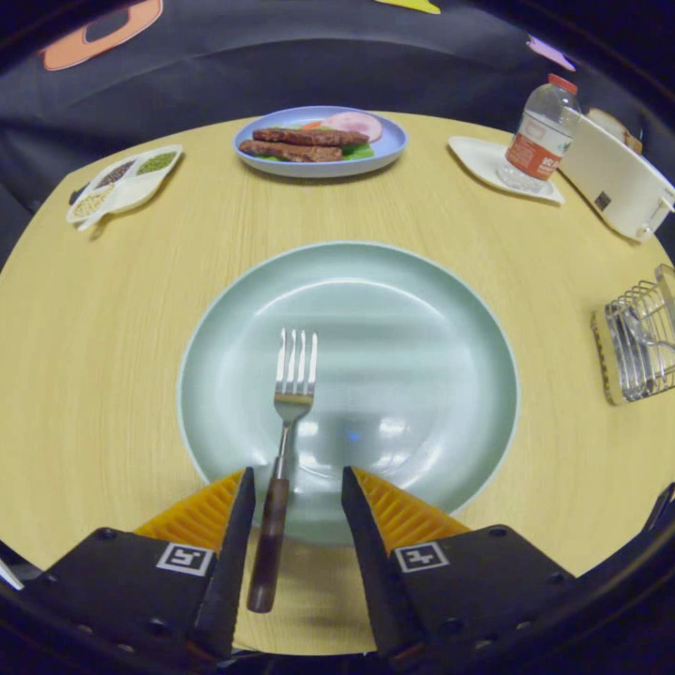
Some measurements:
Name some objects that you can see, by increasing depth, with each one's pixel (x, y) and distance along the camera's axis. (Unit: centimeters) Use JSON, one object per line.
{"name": "light green plate", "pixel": [417, 388], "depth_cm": 18.2}
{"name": "fork with brown handle", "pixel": [295, 377], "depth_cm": 19.3}
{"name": "grilled meat", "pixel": [293, 153], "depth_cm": 25.3}
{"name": "grilled meat", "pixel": [296, 137], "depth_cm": 25.8}
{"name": "white divided dish", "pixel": [481, 157], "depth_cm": 27.3}
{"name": "blue oval plate", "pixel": [393, 142], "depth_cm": 27.5}
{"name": "white divided dish", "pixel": [132, 190], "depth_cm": 28.6}

